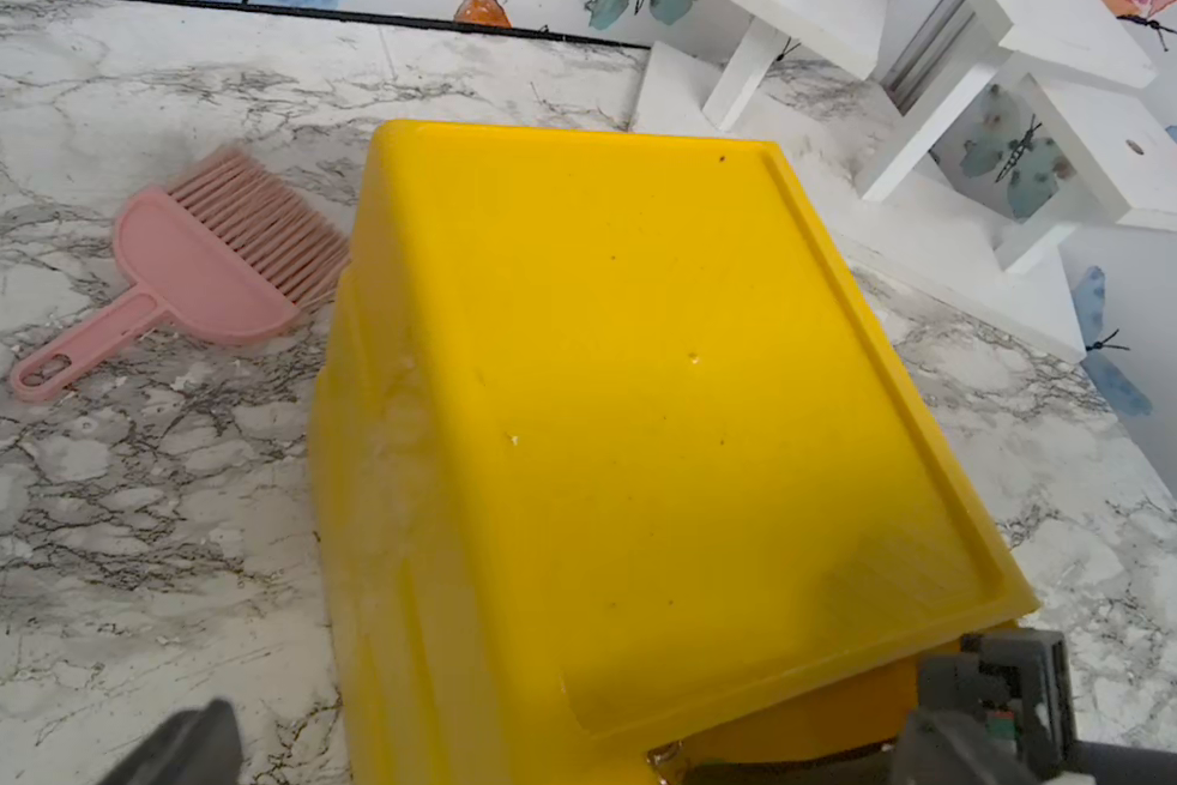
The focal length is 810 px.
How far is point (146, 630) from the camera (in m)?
0.360
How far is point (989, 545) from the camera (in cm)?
26.8
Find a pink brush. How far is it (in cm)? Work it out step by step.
Pixel: (211, 277)
Edge pixels: (12, 370), (314, 209)
Size in the image = √((314 - 12)² + (370 - 209)²) = 342 px
True size ≈ 18.4 cm
Depth = focal length · true size / size in the image = 810 · 18.4 / 342 = 43.6 cm
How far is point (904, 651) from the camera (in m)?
0.234
